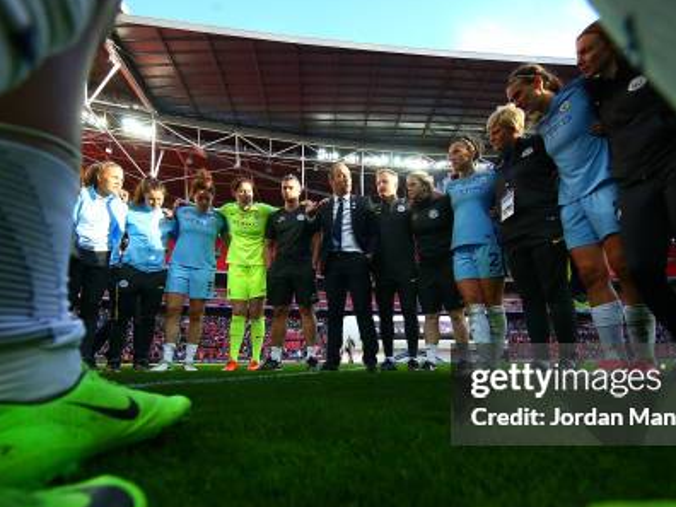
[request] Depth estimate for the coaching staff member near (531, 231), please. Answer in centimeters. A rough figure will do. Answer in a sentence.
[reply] The camera sees the coaching staff member near (531, 231) at a depth of 403 centimeters.
